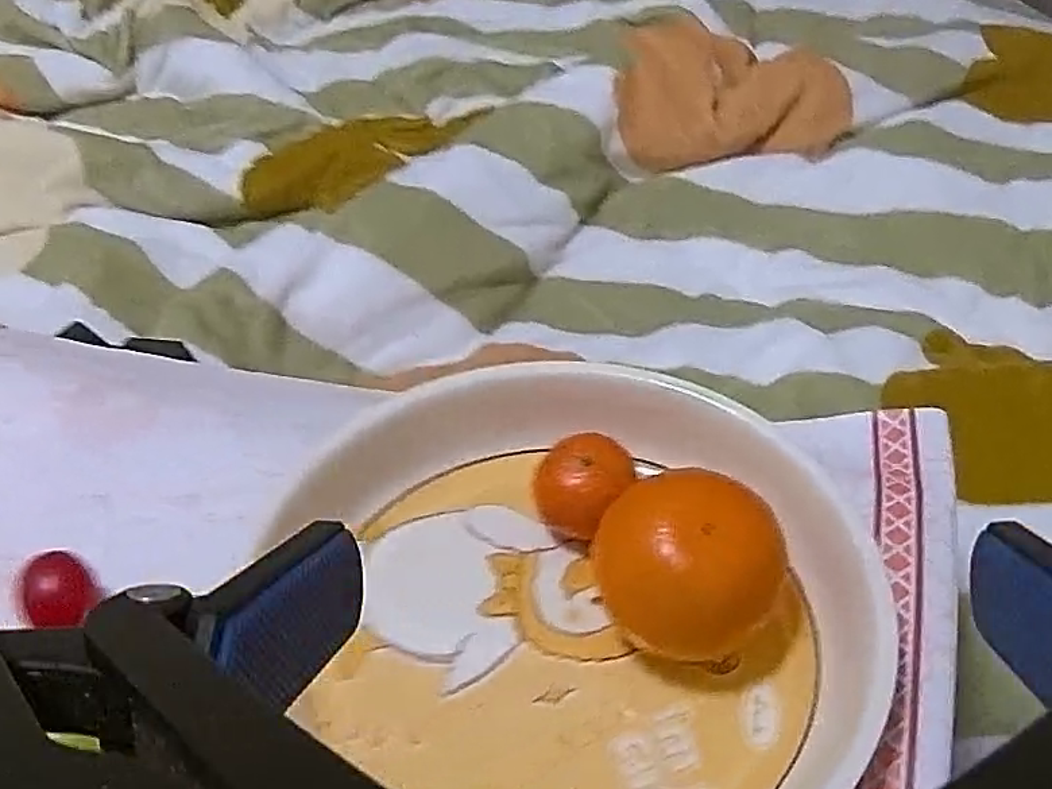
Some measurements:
Please check if the large orange at pixel (x=685, y=552)'s width goes beyond 2.6 centimeters. yes
Please determine how far apart the red fruit at pixel (x=55, y=588) and the bowl at pixel (x=430, y=474) are. Answer in centimetres. approx. 13.9 centimeters
What's the depth to the large orange at pixel (x=685, y=552) (centimetres)? approx. 28.0 centimeters
Along the viewing direction, how far away is the red fruit at pixel (x=55, y=588) (centimetres)? approx. 27.8 centimeters
